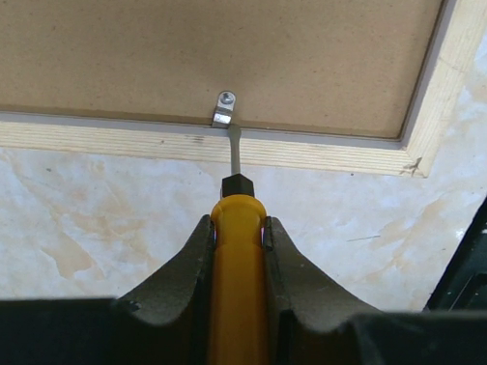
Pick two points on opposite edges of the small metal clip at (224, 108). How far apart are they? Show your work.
Actual span: about 1.8 cm
Edges: (220, 128), (228, 91)
Apparent span = sqrt((228 - 220)^2 + (128 - 91)^2) = 38 px
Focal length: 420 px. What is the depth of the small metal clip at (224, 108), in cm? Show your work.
Distance = focal length * actual span / apparent span = 420 * 1.8 / 38 = 19.9 cm
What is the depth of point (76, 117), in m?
0.199
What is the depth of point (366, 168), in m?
0.201
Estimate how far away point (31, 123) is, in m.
0.192
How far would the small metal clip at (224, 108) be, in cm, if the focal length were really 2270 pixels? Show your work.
Distance = focal length * actual span / apparent span = 2270 * 1.8 / 38 = 107.5 cm
